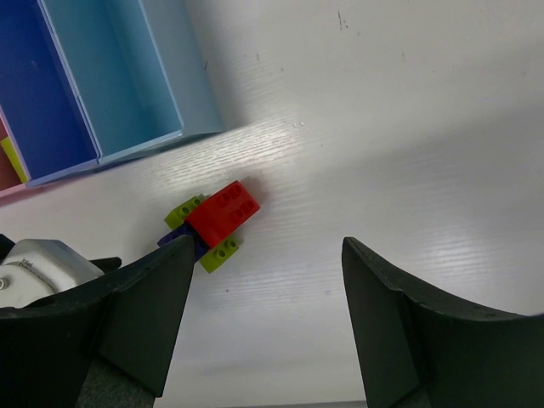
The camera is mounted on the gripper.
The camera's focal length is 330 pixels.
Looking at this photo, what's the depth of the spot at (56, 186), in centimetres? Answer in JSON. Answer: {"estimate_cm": 35.1}
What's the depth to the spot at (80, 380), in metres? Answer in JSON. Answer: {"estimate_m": 0.068}
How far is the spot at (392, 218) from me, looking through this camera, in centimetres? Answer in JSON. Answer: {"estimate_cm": 27.7}
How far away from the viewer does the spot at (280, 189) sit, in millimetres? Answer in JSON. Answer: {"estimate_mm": 294}
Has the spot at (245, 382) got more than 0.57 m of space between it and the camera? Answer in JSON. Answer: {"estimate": false}
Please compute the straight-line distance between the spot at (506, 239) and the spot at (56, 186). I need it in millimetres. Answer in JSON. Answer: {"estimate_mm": 427}
